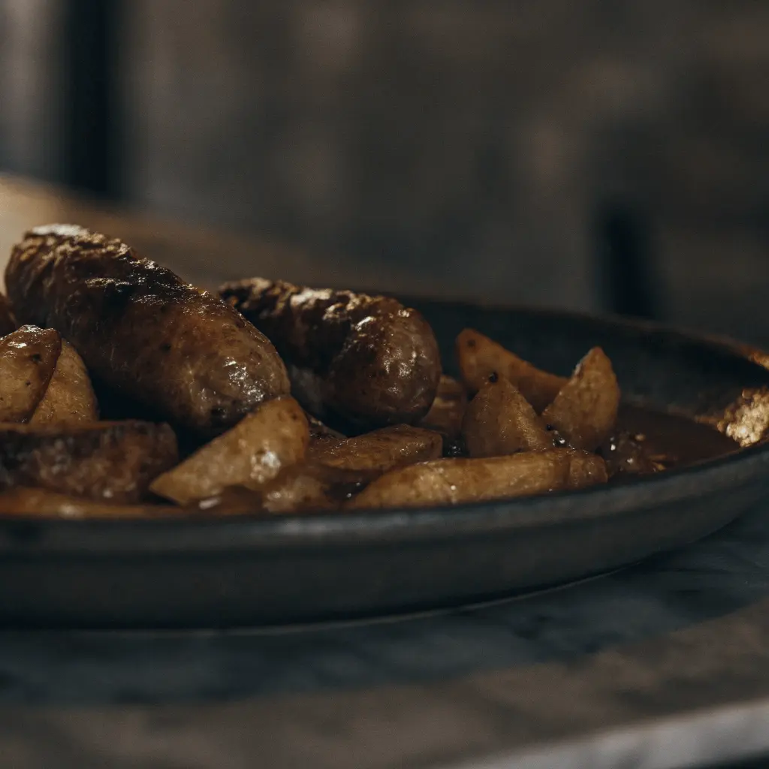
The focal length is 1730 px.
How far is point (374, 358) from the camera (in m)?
0.470
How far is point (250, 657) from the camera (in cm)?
37.8
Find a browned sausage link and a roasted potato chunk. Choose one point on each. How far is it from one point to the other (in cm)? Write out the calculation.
Browned sausage link: pixel (144, 328), depth ≈ 44.9 cm
Roasted potato chunk: pixel (468, 481), depth ≈ 41.2 cm
Offset in the image plane ≈ 9.0 cm
Depth offset = 44.9 - 41.2 = 3.7 cm
Distance = √(offset in the image plane² + depth offset²) = √(9.0² + 3.7²) = 9.7 cm
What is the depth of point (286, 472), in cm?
40.7
